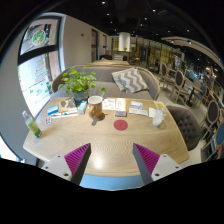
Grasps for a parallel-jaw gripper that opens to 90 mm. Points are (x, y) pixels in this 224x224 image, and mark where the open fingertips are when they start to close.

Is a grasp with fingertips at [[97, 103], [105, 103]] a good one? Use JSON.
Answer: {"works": true}

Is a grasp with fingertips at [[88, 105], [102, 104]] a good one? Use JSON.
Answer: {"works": true}

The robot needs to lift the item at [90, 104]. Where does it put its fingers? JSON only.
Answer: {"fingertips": [[88, 105], [102, 104]]}

